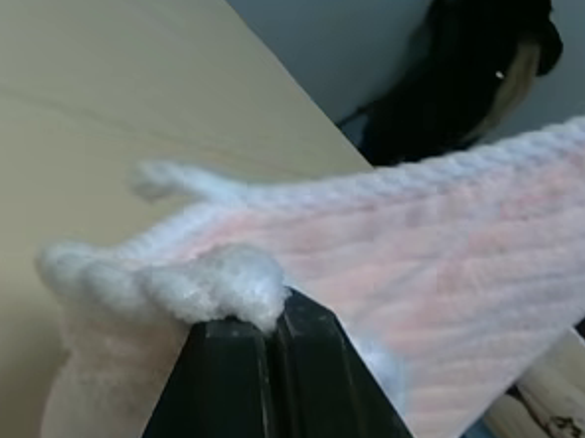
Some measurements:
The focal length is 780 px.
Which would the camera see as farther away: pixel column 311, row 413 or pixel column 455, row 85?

pixel column 455, row 85

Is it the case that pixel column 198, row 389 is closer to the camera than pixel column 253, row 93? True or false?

True

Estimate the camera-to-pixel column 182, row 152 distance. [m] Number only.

0.61

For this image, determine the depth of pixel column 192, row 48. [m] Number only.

0.85

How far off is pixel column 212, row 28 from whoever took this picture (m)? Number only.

0.99

